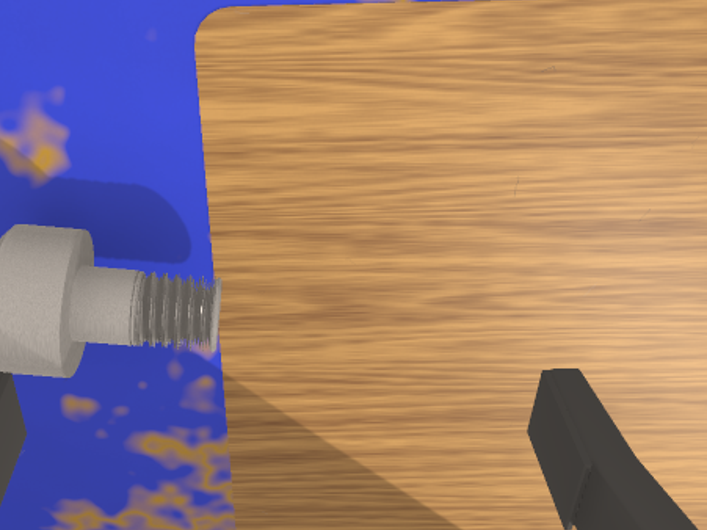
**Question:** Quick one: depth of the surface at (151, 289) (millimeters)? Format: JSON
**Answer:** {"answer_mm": 183}

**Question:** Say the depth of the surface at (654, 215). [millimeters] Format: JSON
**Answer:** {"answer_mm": 208}

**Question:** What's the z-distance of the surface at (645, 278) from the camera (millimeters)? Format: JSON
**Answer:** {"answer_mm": 220}

